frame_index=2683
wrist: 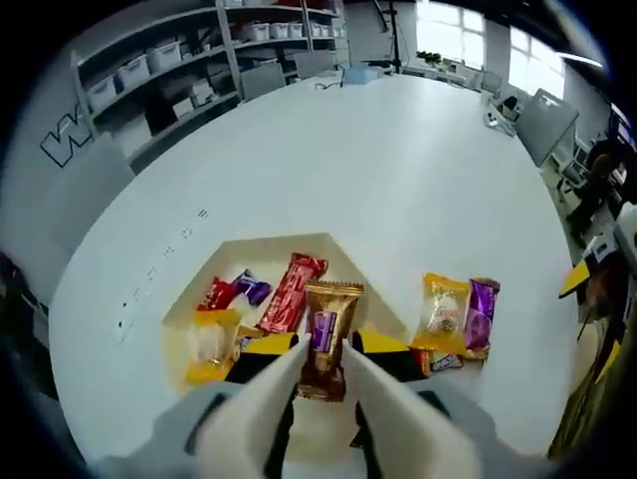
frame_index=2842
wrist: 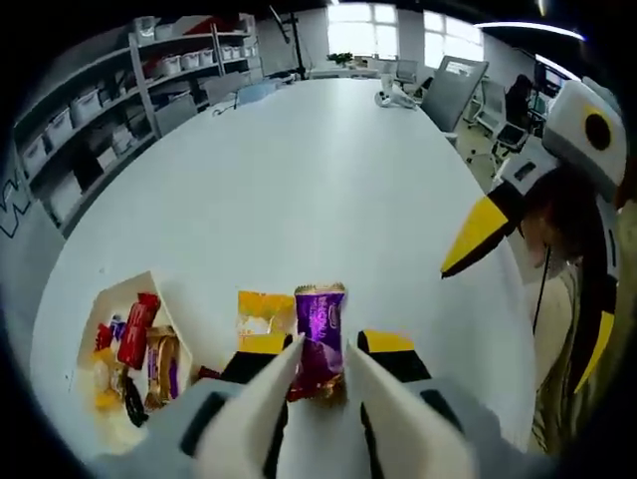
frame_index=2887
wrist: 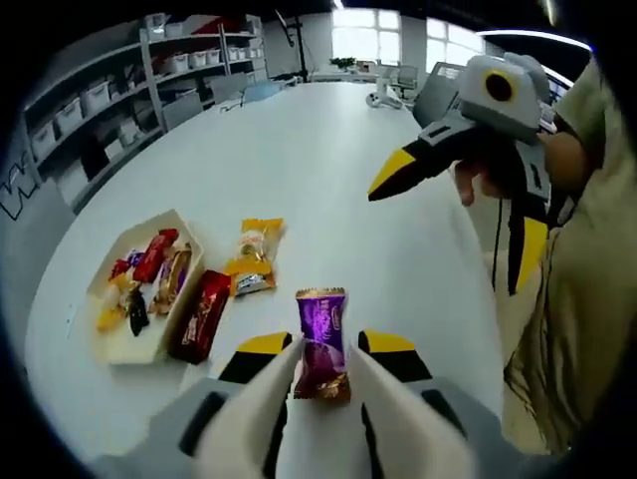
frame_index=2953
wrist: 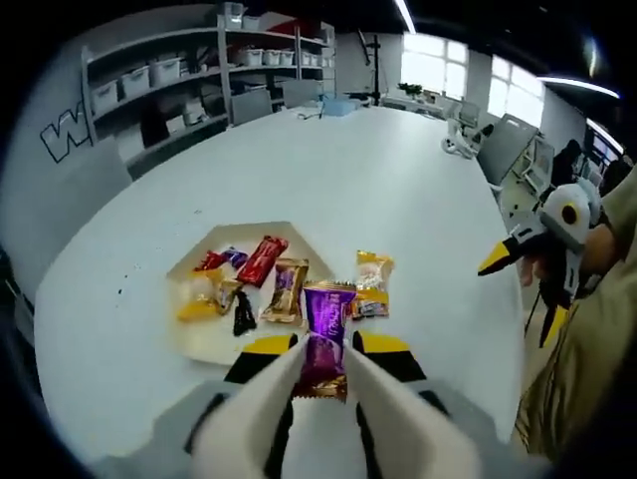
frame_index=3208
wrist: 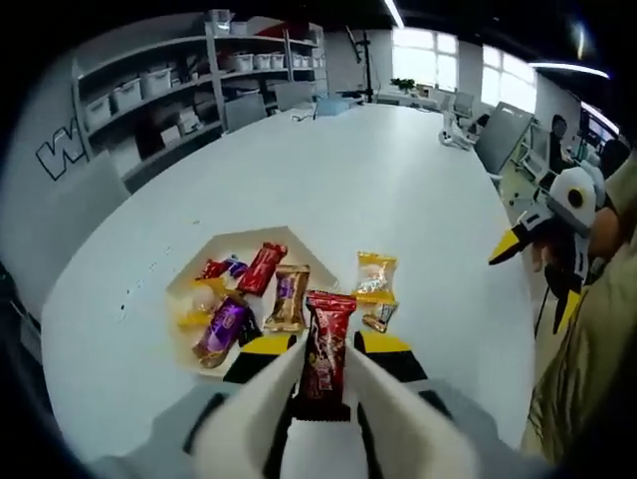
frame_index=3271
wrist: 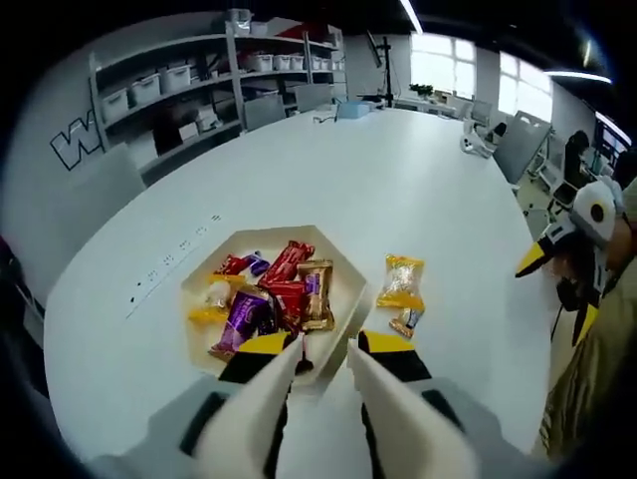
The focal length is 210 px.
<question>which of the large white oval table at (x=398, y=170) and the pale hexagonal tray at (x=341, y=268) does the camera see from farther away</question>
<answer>The large white oval table.</answer>
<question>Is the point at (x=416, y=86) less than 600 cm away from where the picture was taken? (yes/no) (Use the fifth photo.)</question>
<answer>Yes.</answer>
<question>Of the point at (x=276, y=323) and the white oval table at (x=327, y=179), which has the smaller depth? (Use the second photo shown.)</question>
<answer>The point at (x=276, y=323).</answer>
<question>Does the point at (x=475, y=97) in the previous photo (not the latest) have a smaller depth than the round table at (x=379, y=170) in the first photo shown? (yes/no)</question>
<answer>No.</answer>
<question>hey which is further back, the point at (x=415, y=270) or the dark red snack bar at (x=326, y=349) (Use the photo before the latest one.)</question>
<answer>The point at (x=415, y=270).</answer>
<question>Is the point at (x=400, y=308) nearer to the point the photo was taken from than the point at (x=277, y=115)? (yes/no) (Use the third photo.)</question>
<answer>Yes.</answer>
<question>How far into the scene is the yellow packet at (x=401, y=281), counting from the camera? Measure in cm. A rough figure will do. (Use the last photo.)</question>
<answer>About 21 cm.</answer>
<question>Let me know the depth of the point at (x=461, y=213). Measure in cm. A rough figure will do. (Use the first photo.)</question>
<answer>About 23 cm.</answer>
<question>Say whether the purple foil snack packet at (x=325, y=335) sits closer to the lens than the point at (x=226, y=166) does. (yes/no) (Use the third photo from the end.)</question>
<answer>Yes.</answer>
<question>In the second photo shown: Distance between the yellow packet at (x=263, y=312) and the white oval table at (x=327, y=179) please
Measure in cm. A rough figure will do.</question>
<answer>About 19 cm.</answer>
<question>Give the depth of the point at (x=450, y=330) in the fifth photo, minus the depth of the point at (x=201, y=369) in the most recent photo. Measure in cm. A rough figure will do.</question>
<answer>4 cm.</answer>
